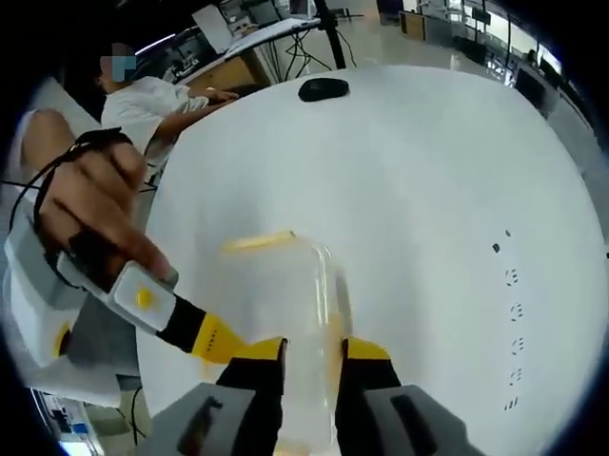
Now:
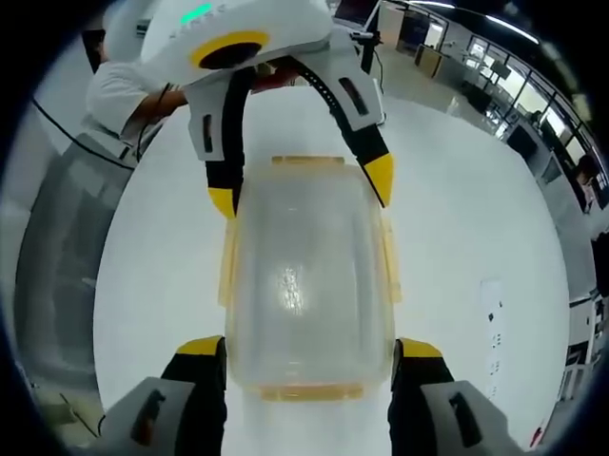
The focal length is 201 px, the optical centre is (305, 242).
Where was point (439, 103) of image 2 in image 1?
[438, 60]
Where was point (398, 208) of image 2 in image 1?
[363, 153]
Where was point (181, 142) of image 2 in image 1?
[189, 154]
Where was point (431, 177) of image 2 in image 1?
[400, 119]
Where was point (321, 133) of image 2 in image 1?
[293, 114]
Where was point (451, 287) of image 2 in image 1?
[432, 214]
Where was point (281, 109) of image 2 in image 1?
[261, 105]
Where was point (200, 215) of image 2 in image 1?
[208, 200]
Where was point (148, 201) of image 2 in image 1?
[171, 203]
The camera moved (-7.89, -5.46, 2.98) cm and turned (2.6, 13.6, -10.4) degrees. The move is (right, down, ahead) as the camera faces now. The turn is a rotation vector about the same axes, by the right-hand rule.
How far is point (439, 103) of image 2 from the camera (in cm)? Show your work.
Same point in image 1: (438, 60)
Lens distortion: too large to triangulate
Depth by eye ≈ 162.4 cm
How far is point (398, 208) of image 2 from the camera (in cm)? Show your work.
Same point in image 1: (363, 153)
Lens distortion: too large to triangulate
Depth by eye ≈ 23.0 cm
